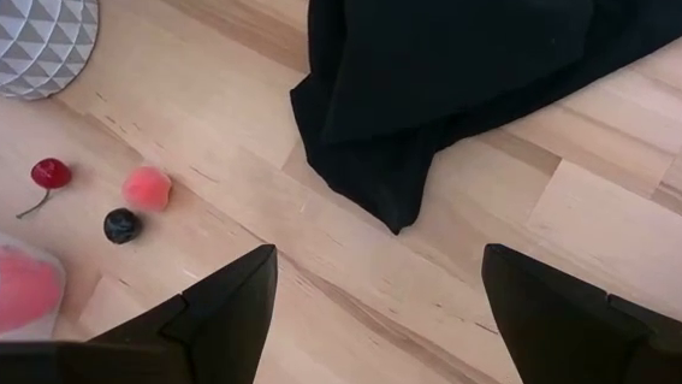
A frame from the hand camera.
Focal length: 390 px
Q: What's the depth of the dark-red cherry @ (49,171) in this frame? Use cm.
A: about 30.2 centimetres
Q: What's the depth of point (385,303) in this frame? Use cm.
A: about 24.6 centimetres
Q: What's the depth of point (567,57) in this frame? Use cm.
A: about 20.4 centimetres
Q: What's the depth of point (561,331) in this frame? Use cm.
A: about 7.4 centimetres
